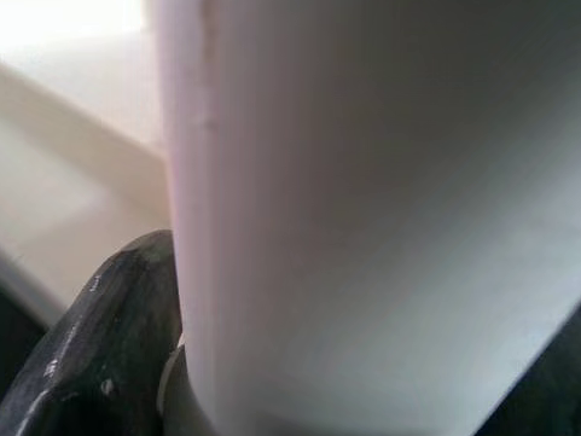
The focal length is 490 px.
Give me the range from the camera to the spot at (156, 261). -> 0.072 m
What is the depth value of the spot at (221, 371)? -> 0.059 m
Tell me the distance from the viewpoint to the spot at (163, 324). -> 0.066 m
